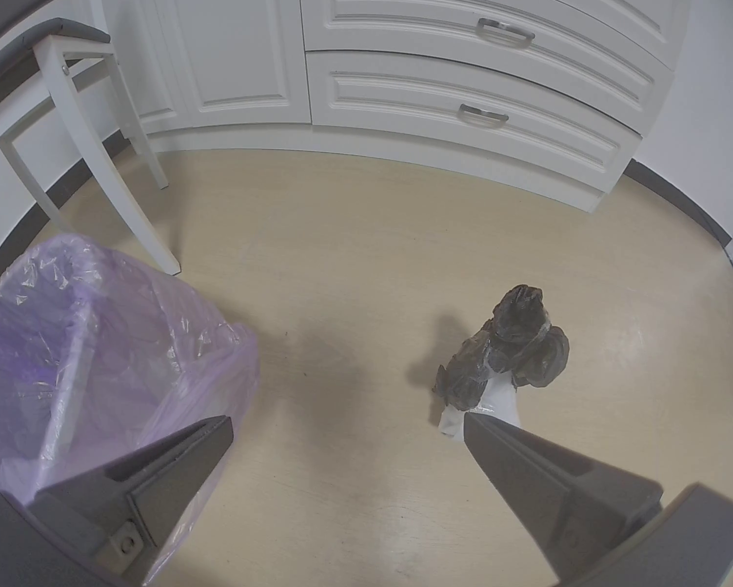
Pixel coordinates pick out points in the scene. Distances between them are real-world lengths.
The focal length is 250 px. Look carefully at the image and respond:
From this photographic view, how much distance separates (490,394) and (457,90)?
563 millimetres

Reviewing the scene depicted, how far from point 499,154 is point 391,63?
32.2 centimetres

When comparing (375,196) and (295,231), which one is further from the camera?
(375,196)

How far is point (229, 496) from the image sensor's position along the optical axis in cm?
22.1

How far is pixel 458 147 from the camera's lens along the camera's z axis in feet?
1.786

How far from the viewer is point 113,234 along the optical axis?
43.7 centimetres

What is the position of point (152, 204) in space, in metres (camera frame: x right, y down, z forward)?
(-0.558, -0.238, 0.504)

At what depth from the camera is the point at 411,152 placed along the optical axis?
0.588 metres

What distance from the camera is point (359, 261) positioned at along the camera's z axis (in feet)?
1.383

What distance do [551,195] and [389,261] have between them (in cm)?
52.2

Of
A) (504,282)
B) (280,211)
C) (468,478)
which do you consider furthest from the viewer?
(280,211)

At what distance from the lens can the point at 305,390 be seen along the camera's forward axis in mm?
303

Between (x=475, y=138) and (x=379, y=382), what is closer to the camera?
(x=379, y=382)

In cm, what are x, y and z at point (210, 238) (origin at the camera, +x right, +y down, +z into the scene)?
(-30.8, -11.0, 43.9)

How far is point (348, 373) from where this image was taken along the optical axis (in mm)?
318

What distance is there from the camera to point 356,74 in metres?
0.440

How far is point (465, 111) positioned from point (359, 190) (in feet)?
0.972

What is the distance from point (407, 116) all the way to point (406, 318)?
459 millimetres

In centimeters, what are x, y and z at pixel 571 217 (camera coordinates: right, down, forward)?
(54.0, -19.4, 54.8)

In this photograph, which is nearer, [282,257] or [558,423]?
[558,423]

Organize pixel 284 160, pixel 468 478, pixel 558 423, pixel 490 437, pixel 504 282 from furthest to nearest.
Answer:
pixel 284 160 > pixel 504 282 > pixel 558 423 > pixel 468 478 > pixel 490 437

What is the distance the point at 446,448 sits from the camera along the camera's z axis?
271 millimetres

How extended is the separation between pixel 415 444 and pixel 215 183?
695 mm
